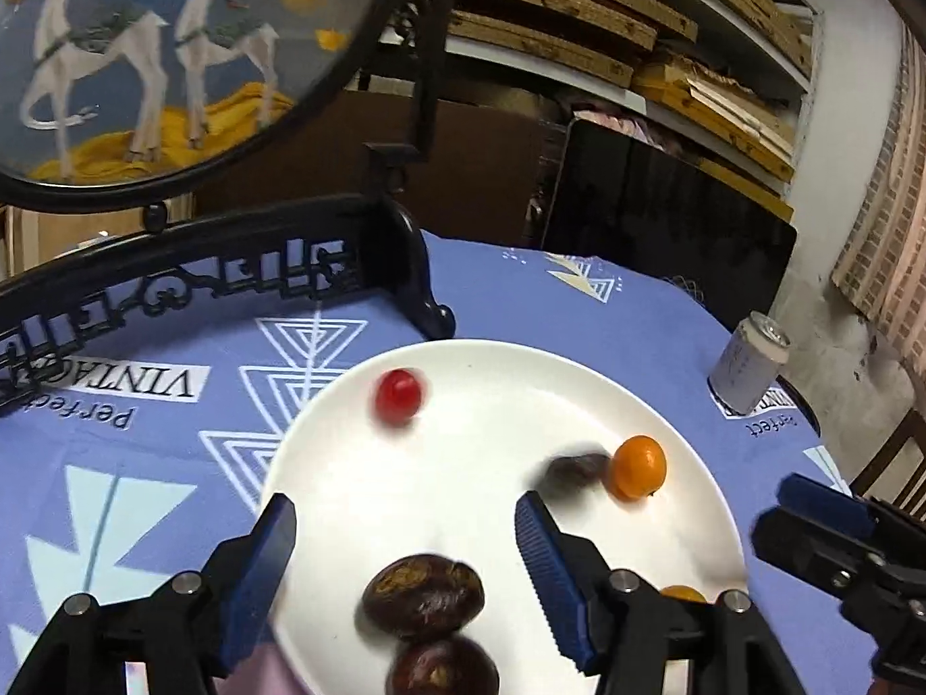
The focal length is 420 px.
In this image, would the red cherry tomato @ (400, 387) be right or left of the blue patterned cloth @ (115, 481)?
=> right
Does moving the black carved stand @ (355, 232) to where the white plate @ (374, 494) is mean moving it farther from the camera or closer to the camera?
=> closer
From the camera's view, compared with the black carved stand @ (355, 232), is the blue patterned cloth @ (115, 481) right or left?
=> left
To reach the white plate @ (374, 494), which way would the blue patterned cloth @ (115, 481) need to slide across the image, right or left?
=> right
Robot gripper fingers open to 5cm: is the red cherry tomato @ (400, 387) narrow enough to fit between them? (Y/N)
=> Y
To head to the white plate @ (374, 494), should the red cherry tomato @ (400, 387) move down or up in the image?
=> down
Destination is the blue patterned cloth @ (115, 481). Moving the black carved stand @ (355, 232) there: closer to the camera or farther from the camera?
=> closer
